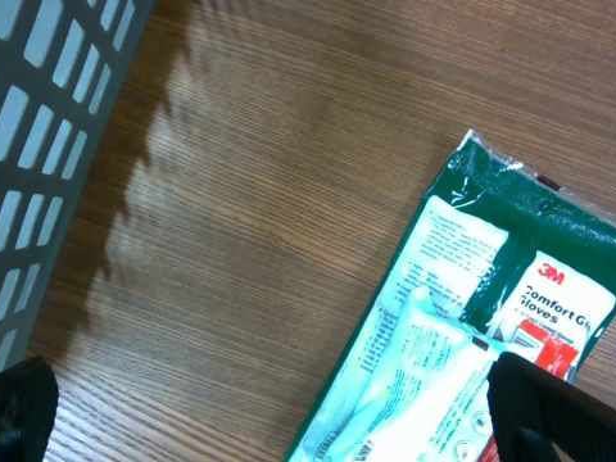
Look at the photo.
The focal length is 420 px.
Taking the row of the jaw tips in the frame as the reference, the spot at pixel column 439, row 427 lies below it.
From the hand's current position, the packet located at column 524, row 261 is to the right.
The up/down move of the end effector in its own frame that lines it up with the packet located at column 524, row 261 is 55 mm down.
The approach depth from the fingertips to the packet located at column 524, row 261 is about 148 mm.
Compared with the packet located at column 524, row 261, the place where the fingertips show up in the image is lower.
